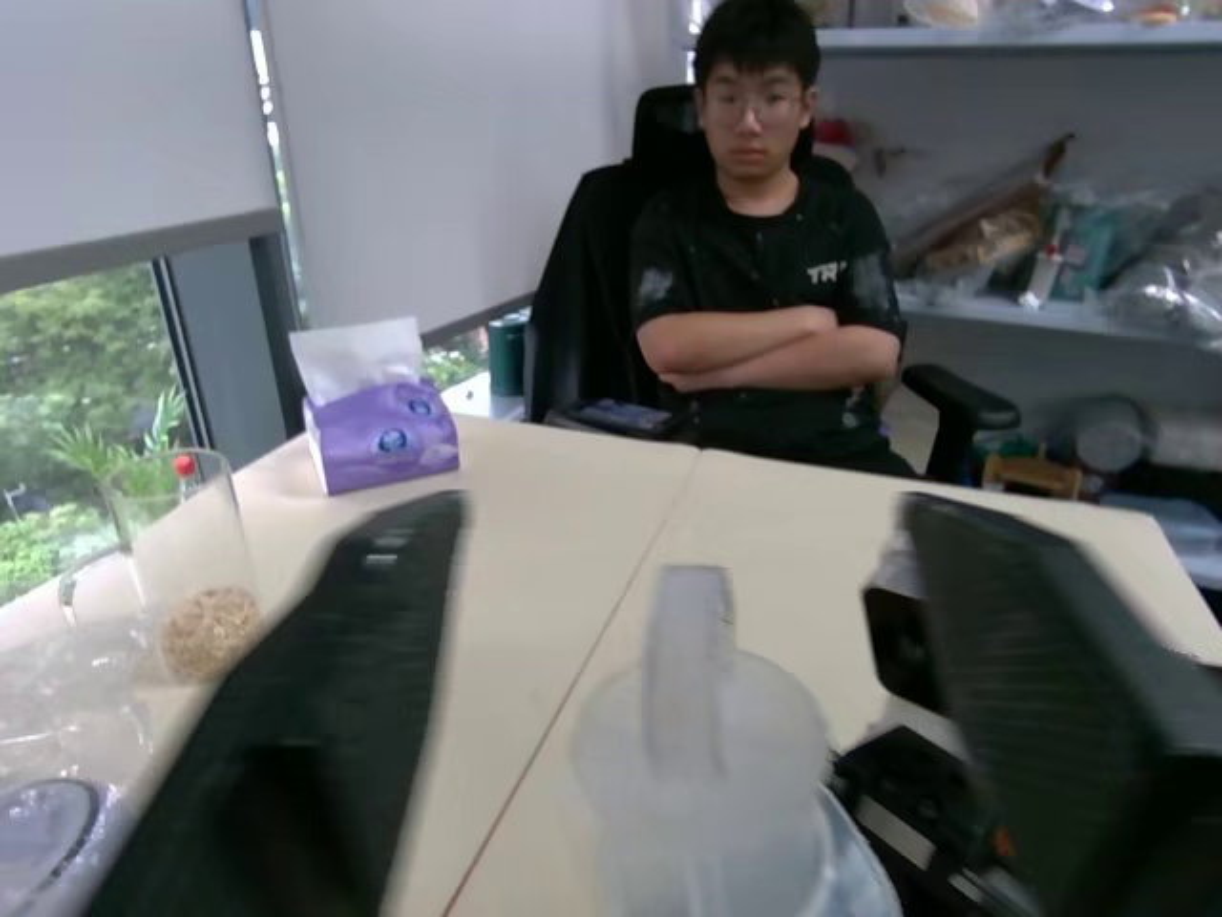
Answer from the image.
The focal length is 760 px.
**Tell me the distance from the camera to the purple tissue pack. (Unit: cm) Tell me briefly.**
63.2 cm or so.

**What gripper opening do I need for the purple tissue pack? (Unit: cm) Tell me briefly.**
8.2 cm or so.

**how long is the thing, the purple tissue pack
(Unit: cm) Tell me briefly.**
It's about 12.1 cm long.

